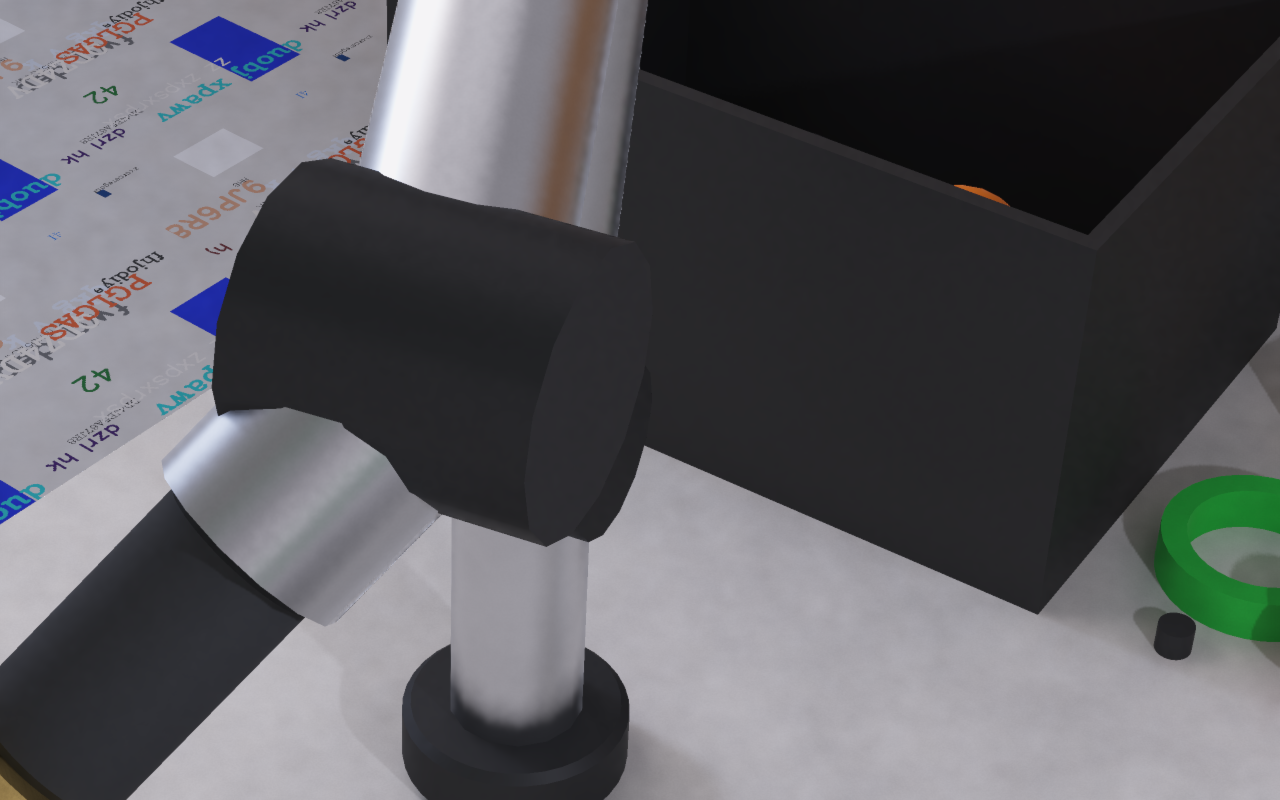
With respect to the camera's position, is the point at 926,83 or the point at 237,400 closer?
the point at 237,400

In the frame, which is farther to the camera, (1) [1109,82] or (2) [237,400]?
(1) [1109,82]

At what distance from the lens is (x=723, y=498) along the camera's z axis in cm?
156.7

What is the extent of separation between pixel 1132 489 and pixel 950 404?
0.508 feet

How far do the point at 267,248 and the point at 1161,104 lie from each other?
3.277 feet

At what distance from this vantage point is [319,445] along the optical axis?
74.7 cm

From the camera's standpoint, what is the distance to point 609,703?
138.9cm

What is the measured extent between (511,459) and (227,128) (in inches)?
102.00

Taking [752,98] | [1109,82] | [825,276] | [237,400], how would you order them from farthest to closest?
[752,98] → [1109,82] → [825,276] → [237,400]

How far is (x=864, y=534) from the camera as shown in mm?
1543

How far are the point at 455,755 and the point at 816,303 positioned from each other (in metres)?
0.295

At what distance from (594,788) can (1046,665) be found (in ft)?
0.809

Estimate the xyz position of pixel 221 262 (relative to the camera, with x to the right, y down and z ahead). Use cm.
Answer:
(-42.5, -14.0, 306.9)

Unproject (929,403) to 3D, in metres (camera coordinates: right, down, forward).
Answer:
(0.141, 0.002, 1.473)

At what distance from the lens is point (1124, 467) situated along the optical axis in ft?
5.060

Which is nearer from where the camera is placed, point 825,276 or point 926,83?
point 825,276

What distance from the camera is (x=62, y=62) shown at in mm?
3364

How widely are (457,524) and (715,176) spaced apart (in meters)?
0.262

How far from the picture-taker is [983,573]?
151.0cm

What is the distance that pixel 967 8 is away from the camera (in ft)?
5.593

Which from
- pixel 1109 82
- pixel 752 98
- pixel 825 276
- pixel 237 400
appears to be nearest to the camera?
pixel 237 400

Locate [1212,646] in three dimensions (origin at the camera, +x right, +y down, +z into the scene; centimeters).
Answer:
(28.3, 12.2, 149.1)

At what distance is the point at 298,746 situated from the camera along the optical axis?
4.618ft
